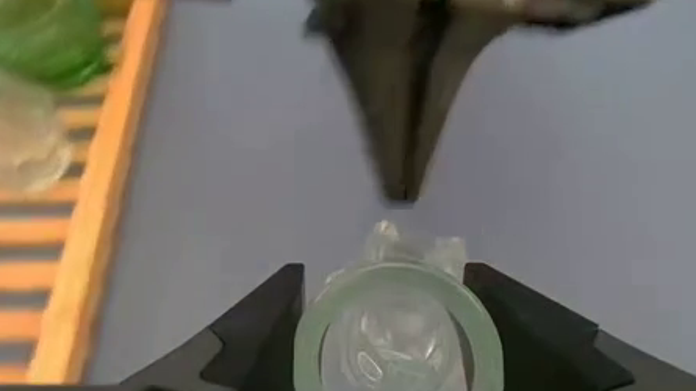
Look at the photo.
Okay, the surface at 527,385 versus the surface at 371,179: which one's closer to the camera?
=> surface at 527,385
